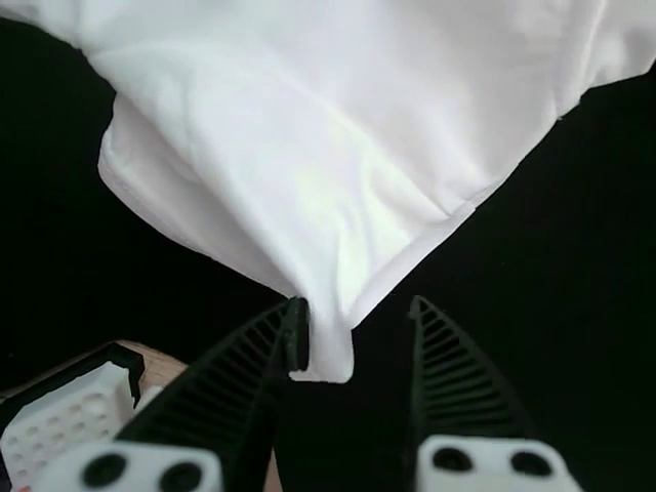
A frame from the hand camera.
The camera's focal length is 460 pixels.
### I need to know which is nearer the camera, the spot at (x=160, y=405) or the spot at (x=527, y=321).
spot at (x=160, y=405)

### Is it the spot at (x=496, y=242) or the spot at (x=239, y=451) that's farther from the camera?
spot at (x=496, y=242)

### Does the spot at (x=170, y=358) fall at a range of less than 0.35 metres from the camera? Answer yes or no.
yes

